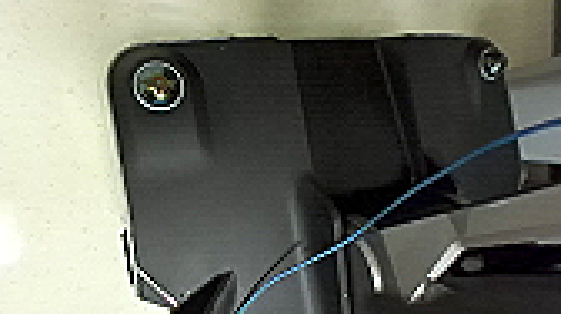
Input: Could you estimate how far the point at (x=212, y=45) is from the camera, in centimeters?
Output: 37.1 centimeters, roughly.
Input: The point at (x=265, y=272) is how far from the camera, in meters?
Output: Approximately 0.366 meters.
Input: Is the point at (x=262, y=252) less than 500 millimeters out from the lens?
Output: yes
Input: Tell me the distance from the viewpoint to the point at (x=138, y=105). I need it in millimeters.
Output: 339 millimeters, roughly.
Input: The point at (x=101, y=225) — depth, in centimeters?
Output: It's roughly 58.9 centimeters from the lens.
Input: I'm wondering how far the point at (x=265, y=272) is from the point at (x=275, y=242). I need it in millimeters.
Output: About 37 millimeters, straight-line.
